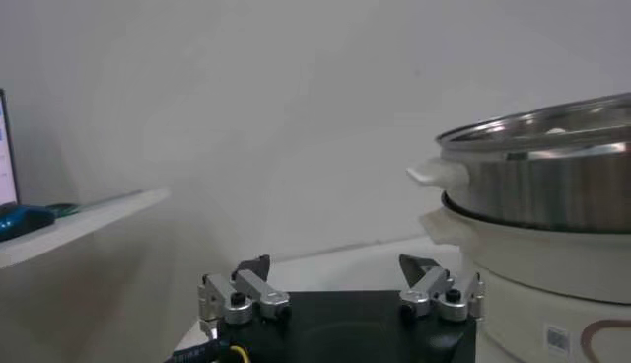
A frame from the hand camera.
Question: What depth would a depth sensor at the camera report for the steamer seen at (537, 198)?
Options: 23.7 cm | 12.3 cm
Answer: 23.7 cm

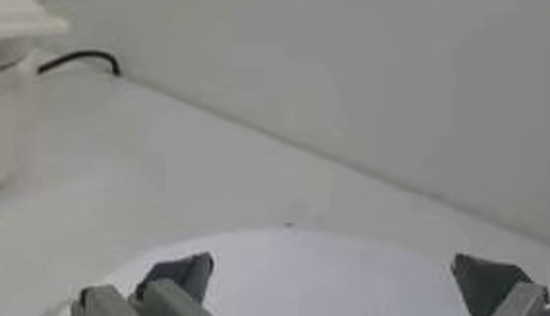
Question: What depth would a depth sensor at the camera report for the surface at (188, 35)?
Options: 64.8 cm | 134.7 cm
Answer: 64.8 cm

